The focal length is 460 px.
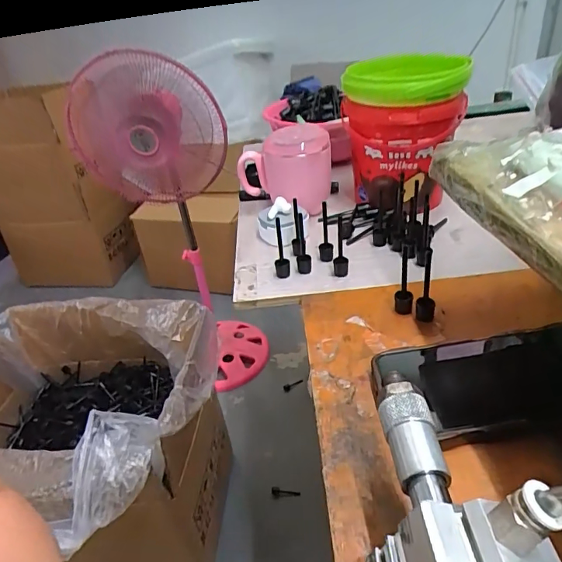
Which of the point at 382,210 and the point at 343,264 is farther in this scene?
the point at 382,210

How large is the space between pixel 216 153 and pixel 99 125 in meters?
0.27

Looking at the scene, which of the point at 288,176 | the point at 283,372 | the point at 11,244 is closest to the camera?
the point at 288,176

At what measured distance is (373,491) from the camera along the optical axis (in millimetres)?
258

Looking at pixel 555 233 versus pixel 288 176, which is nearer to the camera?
pixel 555 233

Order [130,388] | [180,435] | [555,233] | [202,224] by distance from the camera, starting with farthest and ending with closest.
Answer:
[202,224], [130,388], [180,435], [555,233]

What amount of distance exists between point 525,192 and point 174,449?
611mm

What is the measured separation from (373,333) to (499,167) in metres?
0.16

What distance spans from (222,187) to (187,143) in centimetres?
46.2

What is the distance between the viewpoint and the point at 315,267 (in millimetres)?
468

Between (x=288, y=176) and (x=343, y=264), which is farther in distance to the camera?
(x=288, y=176)

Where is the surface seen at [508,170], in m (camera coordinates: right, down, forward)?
(0.133, -0.064, 0.266)

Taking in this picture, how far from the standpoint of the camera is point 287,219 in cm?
50.6

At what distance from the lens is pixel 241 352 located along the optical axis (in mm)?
1378

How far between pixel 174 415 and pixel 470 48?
1350 mm

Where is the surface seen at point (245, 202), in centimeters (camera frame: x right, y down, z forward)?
(-4.9, -10.8, 63.0)

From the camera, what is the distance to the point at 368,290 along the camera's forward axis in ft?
1.37

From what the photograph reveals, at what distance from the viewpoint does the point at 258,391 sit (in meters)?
1.28

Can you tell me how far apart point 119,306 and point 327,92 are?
560 mm

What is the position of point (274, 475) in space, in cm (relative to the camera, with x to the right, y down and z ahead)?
(-1.6, 46.1, 108.0)

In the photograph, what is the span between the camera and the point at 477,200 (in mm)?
268

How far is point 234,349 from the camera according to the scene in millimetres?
1365

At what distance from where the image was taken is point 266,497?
1.03m
